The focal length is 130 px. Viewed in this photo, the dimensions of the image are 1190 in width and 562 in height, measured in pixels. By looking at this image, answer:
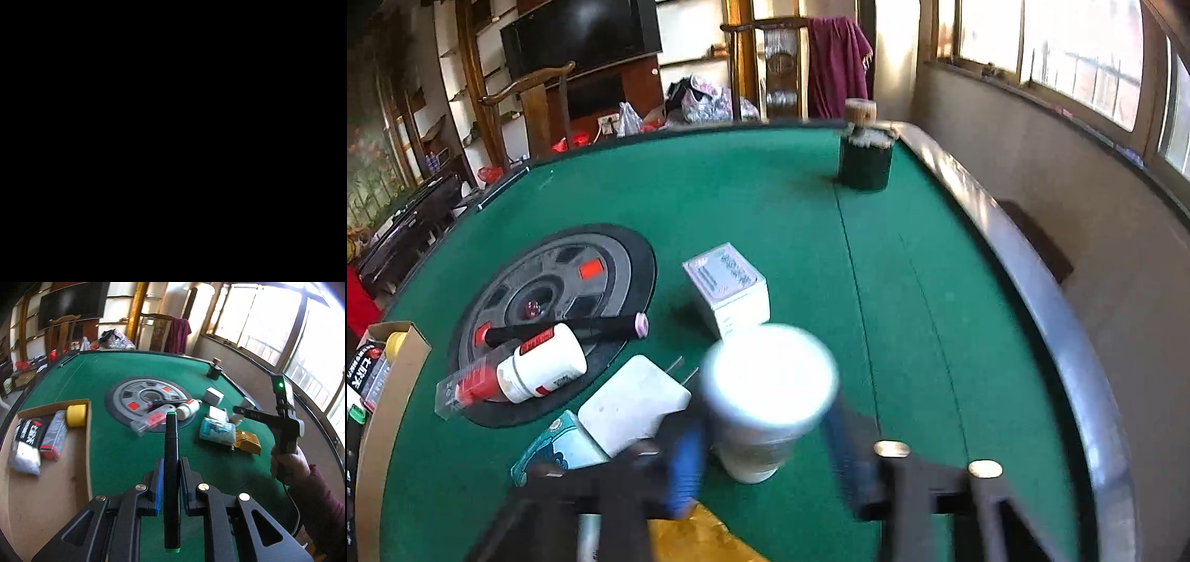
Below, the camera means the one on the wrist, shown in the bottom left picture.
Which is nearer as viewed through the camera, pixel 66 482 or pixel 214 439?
pixel 66 482

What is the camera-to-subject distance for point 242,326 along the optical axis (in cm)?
111.9

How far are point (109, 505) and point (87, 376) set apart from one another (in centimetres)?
41.7

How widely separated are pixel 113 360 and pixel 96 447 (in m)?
0.41

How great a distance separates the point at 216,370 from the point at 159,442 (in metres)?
0.44

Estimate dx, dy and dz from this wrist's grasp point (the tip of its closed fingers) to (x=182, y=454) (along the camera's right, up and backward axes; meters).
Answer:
(0.018, -0.013, -0.100)

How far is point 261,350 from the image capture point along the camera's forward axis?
110.7 cm

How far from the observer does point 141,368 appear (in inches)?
17.29

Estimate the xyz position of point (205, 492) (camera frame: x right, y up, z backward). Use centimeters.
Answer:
(2.0, -4.0, -7.3)

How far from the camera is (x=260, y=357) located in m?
1.06

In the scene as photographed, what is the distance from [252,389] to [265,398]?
19.1 cm

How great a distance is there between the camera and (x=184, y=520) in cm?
15.0

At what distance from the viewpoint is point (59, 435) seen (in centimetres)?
15.9

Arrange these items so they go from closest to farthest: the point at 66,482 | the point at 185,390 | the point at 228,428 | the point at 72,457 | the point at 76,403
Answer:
the point at 66,482, the point at 72,457, the point at 76,403, the point at 228,428, the point at 185,390

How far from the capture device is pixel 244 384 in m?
1.23

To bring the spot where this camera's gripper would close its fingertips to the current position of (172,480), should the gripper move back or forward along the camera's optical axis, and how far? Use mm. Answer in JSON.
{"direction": "back", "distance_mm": 25}

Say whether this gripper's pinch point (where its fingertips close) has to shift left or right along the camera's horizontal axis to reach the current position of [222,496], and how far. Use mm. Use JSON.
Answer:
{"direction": "right", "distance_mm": 30}

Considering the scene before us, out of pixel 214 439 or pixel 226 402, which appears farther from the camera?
pixel 226 402

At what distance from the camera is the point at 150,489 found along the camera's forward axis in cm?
7.7

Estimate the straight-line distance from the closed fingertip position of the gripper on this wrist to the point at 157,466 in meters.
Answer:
0.03

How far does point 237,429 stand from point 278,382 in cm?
15.5

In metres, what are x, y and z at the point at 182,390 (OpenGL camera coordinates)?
(0.030, 0.108, -0.386)

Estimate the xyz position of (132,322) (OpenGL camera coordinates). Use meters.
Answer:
(-0.622, 1.631, -1.520)

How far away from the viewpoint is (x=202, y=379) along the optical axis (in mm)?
505

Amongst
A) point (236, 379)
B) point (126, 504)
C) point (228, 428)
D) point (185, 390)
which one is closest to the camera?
point (126, 504)

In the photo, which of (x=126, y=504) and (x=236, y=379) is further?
(x=236, y=379)

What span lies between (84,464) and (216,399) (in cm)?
35.1
